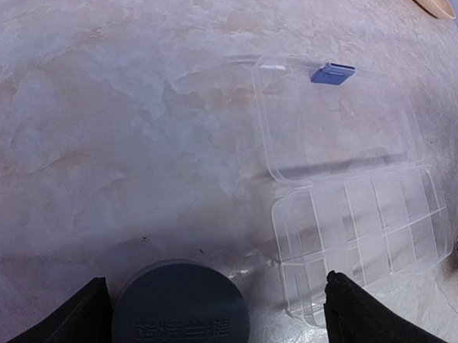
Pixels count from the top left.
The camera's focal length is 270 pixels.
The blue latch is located 139 millimeters from the end effector's fingertips.
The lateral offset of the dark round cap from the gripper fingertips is 15 millimeters to the left.
